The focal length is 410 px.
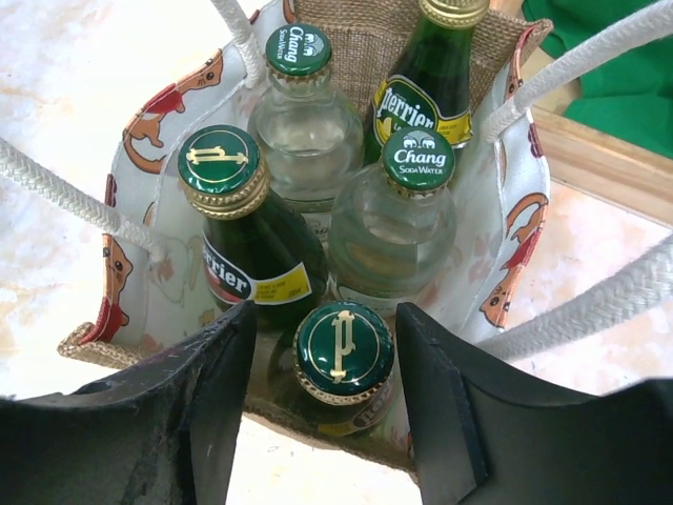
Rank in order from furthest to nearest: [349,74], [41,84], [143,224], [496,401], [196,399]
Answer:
[41,84] → [349,74] → [143,224] → [196,399] → [496,401]

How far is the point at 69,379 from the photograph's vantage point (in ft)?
0.915

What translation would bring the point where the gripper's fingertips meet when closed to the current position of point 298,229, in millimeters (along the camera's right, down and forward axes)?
(-14, -32, 38)

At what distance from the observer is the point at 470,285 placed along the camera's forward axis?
197mm

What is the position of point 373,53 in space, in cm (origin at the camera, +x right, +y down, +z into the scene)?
(2.2, -11.8, 23.9)

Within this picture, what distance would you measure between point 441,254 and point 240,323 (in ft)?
0.355

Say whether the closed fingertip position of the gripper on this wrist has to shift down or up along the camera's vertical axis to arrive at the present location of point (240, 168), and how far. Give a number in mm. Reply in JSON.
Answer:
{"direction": "up", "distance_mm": 46}

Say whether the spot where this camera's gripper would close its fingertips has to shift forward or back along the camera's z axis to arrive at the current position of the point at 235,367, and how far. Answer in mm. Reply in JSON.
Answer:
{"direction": "back", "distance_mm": 28}

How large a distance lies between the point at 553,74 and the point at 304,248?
0.124 metres

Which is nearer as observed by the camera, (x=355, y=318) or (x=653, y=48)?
(x=355, y=318)

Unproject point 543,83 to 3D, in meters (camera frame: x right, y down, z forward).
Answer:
(0.083, -0.069, 0.163)

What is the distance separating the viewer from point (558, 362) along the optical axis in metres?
0.294

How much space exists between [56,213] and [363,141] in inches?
9.98

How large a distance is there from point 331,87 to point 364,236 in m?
0.068

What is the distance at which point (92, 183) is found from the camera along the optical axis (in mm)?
328

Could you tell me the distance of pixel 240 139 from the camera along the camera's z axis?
0.414 feet

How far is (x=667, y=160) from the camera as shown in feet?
0.960

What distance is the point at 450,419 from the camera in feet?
0.270

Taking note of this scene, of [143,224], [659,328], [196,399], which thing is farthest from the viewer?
[659,328]

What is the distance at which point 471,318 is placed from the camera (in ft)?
0.543

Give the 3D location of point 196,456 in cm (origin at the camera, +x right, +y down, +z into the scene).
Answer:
(-3.0, 4.3, 8.7)

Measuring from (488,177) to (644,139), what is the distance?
185mm

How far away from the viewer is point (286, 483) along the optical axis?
0.860 feet

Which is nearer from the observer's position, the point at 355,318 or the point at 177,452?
the point at 177,452

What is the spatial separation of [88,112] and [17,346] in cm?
19.9

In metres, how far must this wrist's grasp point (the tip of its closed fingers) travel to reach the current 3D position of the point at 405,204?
0.054

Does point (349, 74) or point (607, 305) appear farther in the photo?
point (349, 74)
